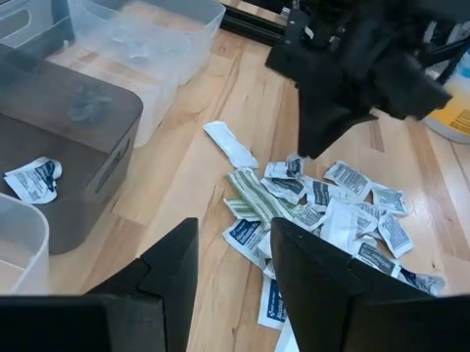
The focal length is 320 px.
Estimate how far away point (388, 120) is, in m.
0.539
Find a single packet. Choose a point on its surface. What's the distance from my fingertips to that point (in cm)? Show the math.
Where the fingertips would meet: at (237, 234), depth ≈ 11.0 cm
Single packet: at (34, 181), depth ≈ 27.9 cm
Ahead = object depth − fingertip depth = 27.9 − 11.0 = 16.9 cm
Right of the fingertips ≈ -16.3 cm
Down from the fingertips ≈ -1.7 cm
Straight-line distance = √(ahead² + right² + down²) = √(16.9² + (-16.3)² + (-1.7)²) = 23.5 cm
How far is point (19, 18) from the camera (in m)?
0.362
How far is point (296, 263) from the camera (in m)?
0.084
